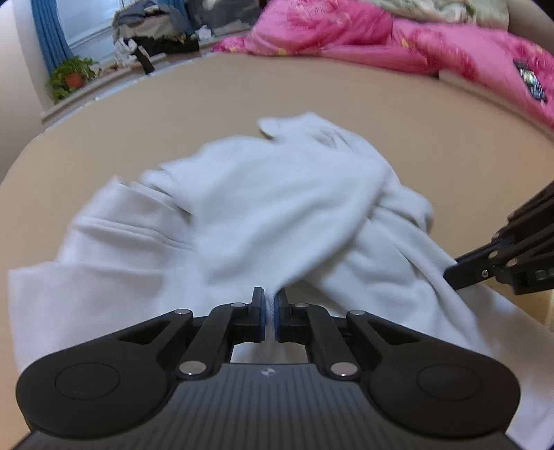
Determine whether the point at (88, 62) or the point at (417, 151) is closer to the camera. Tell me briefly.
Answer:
The point at (417, 151) is closer.
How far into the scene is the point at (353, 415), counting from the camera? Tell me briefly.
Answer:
Approximately 4.5cm.
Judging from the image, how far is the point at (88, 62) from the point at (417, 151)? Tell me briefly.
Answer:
Around 236.2cm.
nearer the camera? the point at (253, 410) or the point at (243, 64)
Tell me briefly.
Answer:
That would be the point at (253, 410).
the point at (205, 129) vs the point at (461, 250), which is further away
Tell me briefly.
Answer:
The point at (205, 129), it's more distant.
